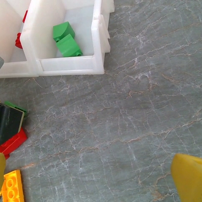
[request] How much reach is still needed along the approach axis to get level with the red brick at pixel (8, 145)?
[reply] roughly 14.3 cm
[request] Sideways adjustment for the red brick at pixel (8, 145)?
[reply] 13.3 cm left
